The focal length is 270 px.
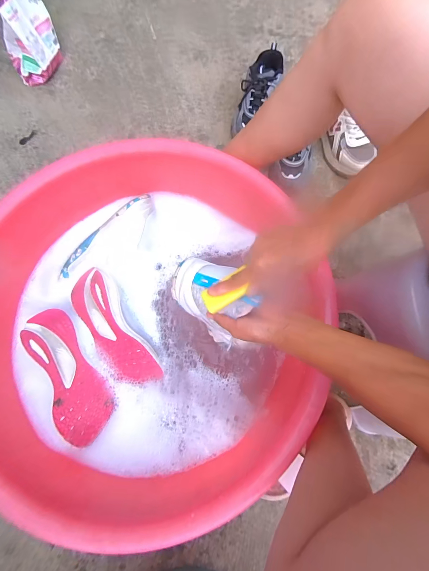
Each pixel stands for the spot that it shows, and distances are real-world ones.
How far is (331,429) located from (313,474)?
0.327ft

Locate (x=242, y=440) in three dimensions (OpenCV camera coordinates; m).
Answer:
(0.050, 0.280, 0.489)

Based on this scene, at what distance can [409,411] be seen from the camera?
247 millimetres

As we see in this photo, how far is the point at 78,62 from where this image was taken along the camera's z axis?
0.92 m

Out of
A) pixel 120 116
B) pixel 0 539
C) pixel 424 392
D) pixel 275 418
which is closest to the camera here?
pixel 424 392

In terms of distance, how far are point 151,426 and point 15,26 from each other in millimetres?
1113

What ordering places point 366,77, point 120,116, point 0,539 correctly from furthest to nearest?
point 120,116 > point 0,539 > point 366,77

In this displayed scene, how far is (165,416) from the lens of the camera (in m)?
0.52

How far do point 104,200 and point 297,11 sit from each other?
103.0 cm

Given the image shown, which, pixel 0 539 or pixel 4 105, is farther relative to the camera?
pixel 4 105

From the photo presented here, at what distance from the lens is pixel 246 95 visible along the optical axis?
74.2cm

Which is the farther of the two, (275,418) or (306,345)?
(275,418)

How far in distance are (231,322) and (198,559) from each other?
1.601 feet

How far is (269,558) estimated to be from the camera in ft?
0.73

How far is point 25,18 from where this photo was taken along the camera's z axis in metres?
0.78

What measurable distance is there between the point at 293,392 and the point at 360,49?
0.51 m

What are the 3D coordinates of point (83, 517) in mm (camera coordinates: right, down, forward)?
(-189, 337, 392)

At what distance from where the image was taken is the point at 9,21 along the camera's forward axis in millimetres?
740

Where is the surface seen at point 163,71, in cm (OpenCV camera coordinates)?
(-16.9, -70.5, 89.3)

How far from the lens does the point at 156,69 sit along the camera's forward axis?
2.953 ft

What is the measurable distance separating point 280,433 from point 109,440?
324 millimetres

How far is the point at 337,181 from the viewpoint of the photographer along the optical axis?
0.79 m

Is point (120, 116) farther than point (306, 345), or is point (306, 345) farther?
point (120, 116)
